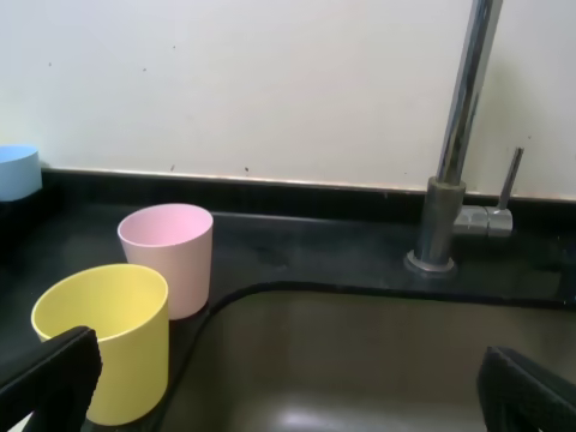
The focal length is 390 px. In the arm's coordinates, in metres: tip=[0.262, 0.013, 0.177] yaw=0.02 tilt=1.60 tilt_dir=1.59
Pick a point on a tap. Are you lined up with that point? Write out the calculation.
Tap: pixel (461, 132)
Where the gripper would land if it went straight down: below the image
Error right in the image: about 0.162 m
Error up in the image: about 0.302 m
Image right, in the arm's axes = (cos(yaw), sin(yaw)) = (cos(0.02), sin(0.02)) = (1.000, 0.020)
Image up, in the arm's axes = (-sin(yaw), cos(yaw)) = (-0.020, 1.000)
Move = error right * image right + error up * image up = 0.162 * (1.000, 0.020) + 0.302 * (-0.020, 1.000) = (0.156, 0.305) m
Goal = tip + move = (0.262, 0.013) + (0.156, 0.305) = (0.418, 0.318) m
Length of the move = sqrt(0.156^2 + 0.305^2) = 0.343 m
Lined up (within 0.02 m)? 0.343 >= 0.02, so no
